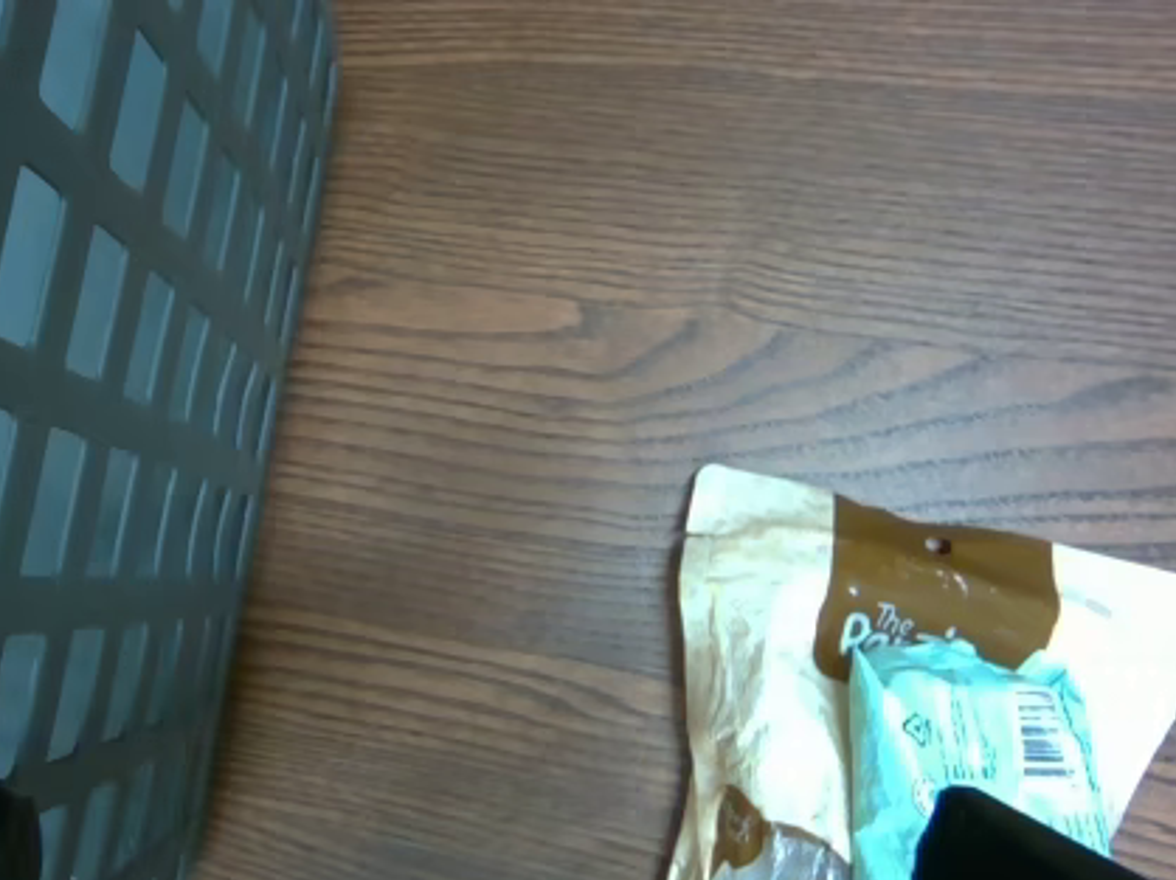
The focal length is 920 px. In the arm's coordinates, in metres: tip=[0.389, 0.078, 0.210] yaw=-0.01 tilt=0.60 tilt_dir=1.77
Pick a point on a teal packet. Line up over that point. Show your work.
Teal packet: pixel (966, 721)
Spot straight below the gripper: (545, 689)
Error right in the image: about 0.116 m
Error up in the image: about -0.004 m
Image right, in the arm's axes = (cos(yaw), sin(yaw)) = (cos(-0.01), sin(-0.01)) = (1.000, -0.010)
Image up, in the arm's axes = (-sin(yaw), cos(yaw)) = (0.010, 1.000)
Move = error right * image right + error up * image up = 0.116 * (1.000, -0.010) + (-0.004) * (0.010, 1.000) = (0.116, -0.005) m
Target = tip + move = (0.389, 0.078) + (0.116, -0.005) = (0.505, 0.073) m
Length of the move = sqrt(0.116^2 + (-0.005)^2) = 0.116 m
Lined up already (within 0.02 m)? 0.116 >= 0.02, so no
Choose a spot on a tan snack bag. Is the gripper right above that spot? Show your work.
Tan snack bag: pixel (822, 577)
Spot straight below the gripper: (545, 689)
Error right in the image: about 0.085 m
Error up in the image: about 0.036 m
Image right, in the arm's axes = (cos(yaw), sin(yaw)) = (cos(-0.01), sin(-0.01)) = (1.000, -0.010)
Image up, in the arm's axes = (-sin(yaw), cos(yaw)) = (0.010, 1.000)
Move = error right * image right + error up * image up = 0.085 * (1.000, -0.010) + 0.036 * (0.010, 1.000) = (0.085, 0.035) m
Target = tip + move = (0.389, 0.078) + (0.085, 0.035) = (0.474, 0.113) m
Length of the move = sqrt(0.085^2 + 0.035^2) = 0.092 m
Lined up (within 0.02 m)? 0.092 >= 0.02, so no
